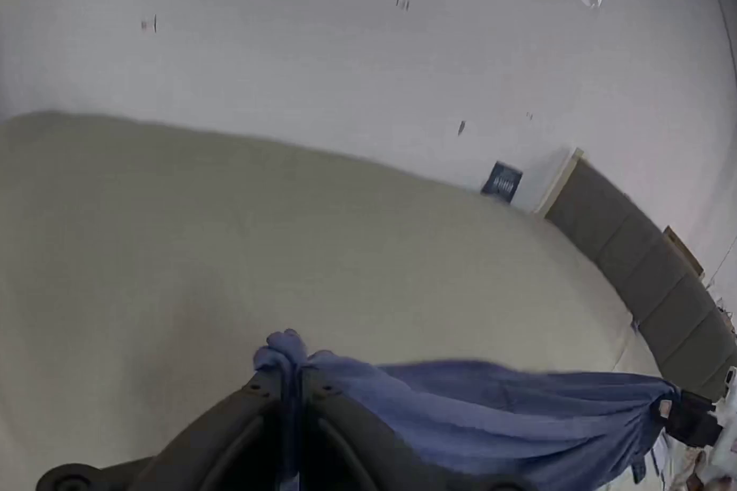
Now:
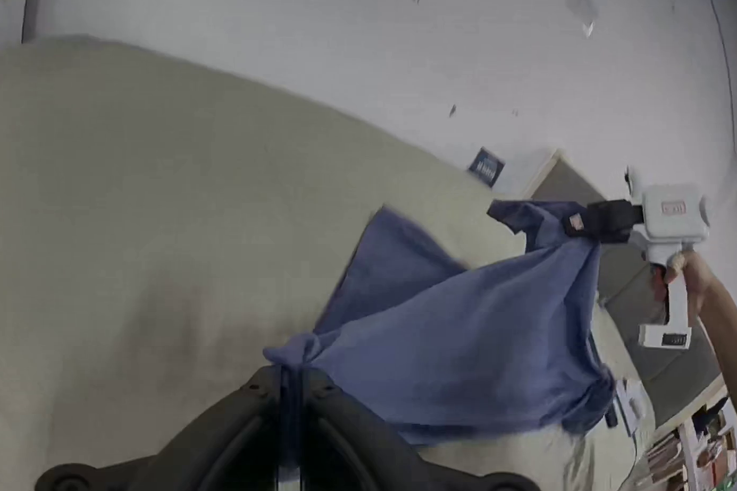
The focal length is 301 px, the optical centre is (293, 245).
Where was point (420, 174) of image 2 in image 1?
[433, 226]
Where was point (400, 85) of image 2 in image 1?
[398, 111]
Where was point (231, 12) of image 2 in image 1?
[193, 60]
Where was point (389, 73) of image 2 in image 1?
[384, 100]
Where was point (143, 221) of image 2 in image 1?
[110, 438]
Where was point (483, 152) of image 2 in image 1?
[498, 166]
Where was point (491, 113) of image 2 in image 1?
[502, 124]
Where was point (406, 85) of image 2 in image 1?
[405, 109]
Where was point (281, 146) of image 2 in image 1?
[261, 255]
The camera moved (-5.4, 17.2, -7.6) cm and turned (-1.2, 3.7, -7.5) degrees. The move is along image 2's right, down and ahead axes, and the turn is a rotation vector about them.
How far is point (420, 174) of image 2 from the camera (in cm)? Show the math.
In image 1: (433, 226)
Lens distortion: too large to triangulate
Estimated depth ≈ 74.8 cm
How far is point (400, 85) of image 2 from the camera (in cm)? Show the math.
In image 1: (398, 111)
Lens distortion: too large to triangulate
Estimated depth ≈ 90.7 cm
